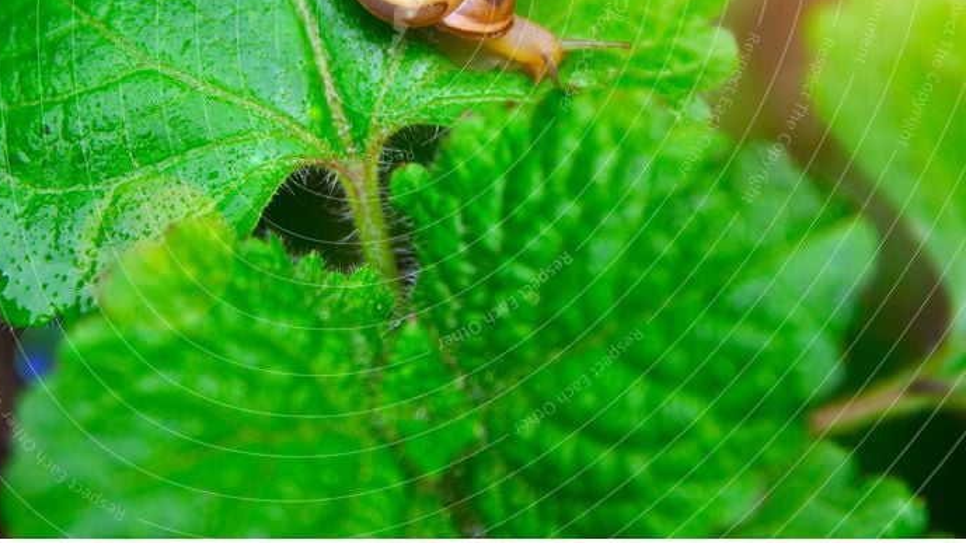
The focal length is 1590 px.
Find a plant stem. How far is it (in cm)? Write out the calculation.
Position in the image: (370, 216)
Edges: (355, 159), (398, 296)
Span in the image = sqrt((398 - 355)**2 + (296 - 159)**2) = 144 px
Physical span ~ 1.1 cm
Depth = focal length * physical span / span in the image = 1590 * 1.1 / 144 = 12.1 cm
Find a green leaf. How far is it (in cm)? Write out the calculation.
Position in the image: (491, 361)
Edges: (14, 424), (848, 305)
Span in the image = sqrt((848 - 14)**2 + (424 - 305)**2) = 842 px
Physical span ~ 6.0 cm
Depth = focal length * physical span / span in the image = 1590 * 6.0 / 842 = 11.3 cm
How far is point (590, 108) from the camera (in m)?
0.12
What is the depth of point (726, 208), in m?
0.11
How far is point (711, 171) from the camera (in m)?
0.12
